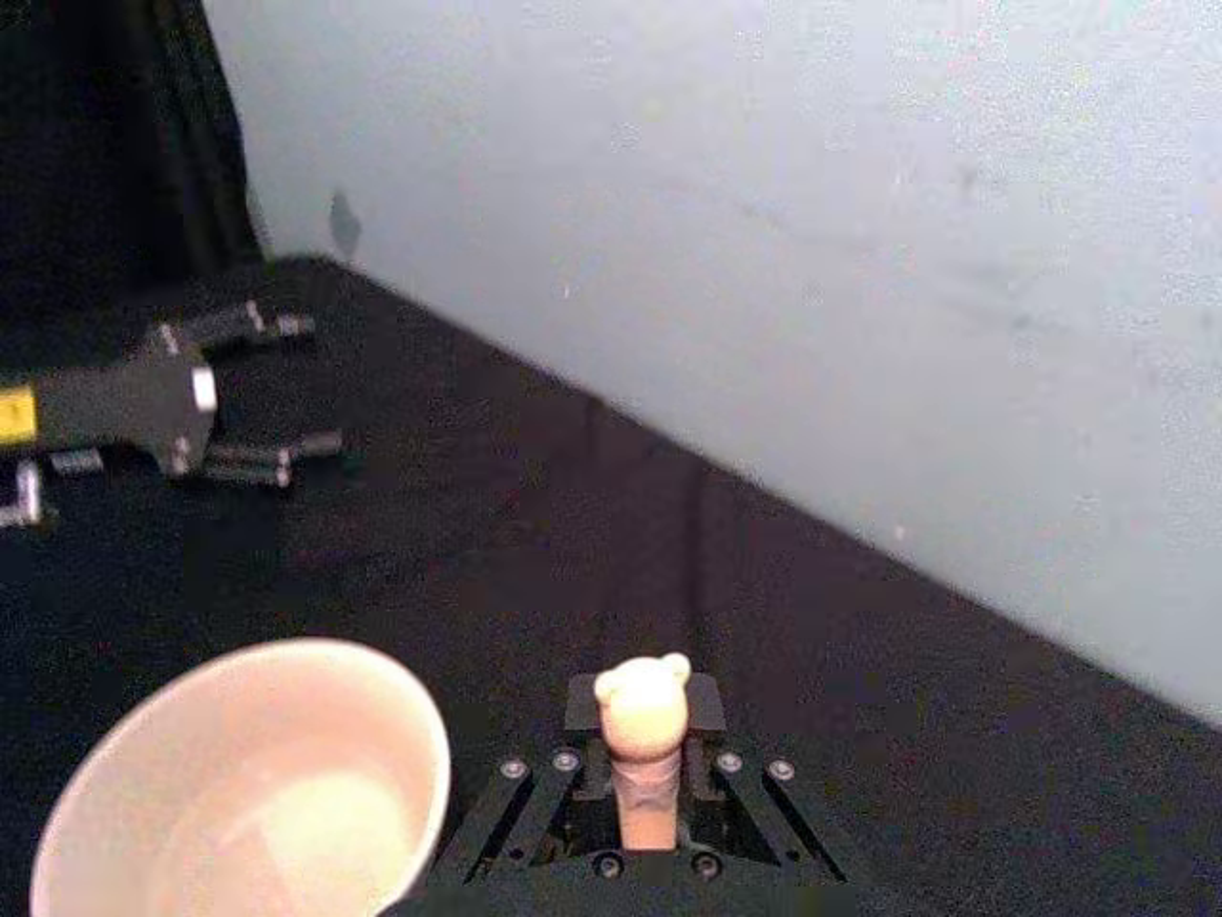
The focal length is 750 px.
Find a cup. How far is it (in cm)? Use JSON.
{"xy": [411, 734], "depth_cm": 29.2}
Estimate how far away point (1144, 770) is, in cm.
33.9
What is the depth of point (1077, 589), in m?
0.388
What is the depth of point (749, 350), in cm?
47.4
